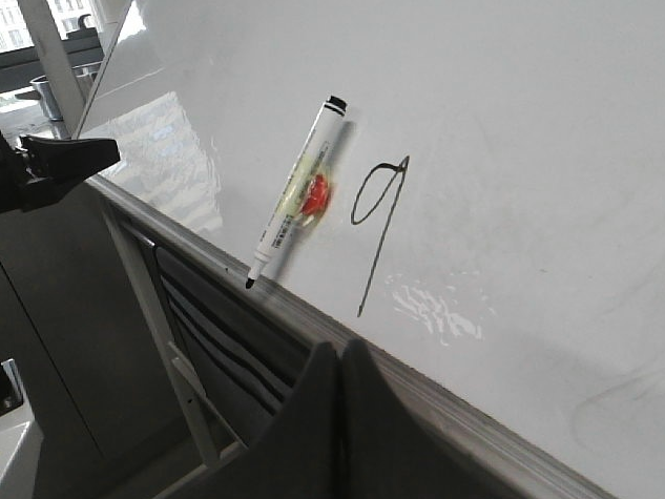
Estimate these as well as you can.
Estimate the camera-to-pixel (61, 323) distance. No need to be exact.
I'd say 1143 millimeters.
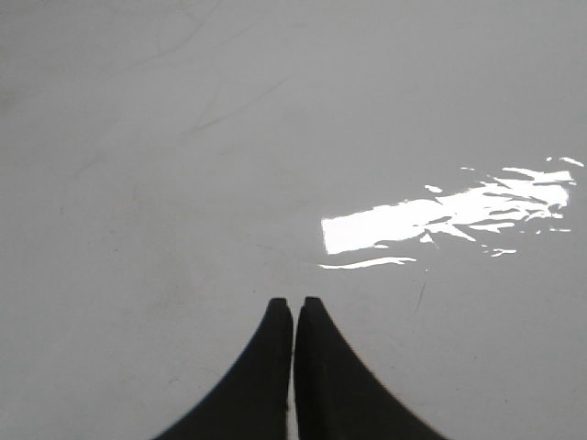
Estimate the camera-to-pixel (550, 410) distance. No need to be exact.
I'd say 203 millimeters.
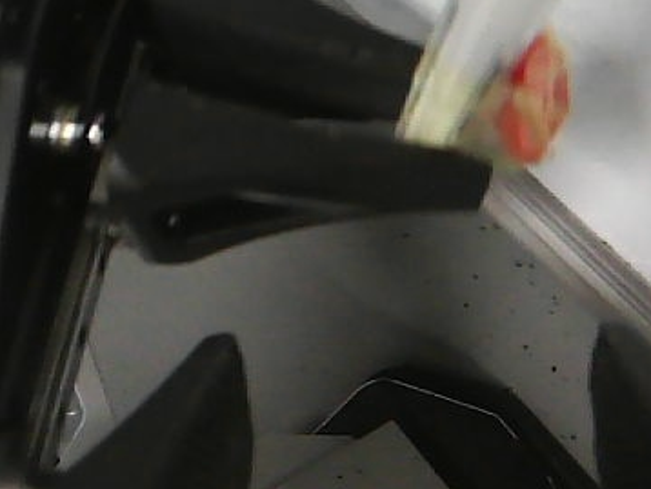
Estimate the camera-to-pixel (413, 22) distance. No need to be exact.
I'd say 256 millimeters.
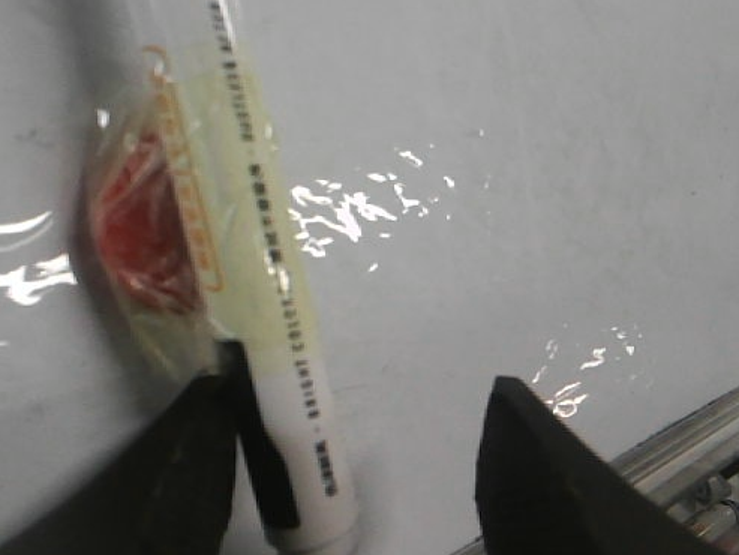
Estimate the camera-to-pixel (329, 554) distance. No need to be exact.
I'd say 116 millimeters.
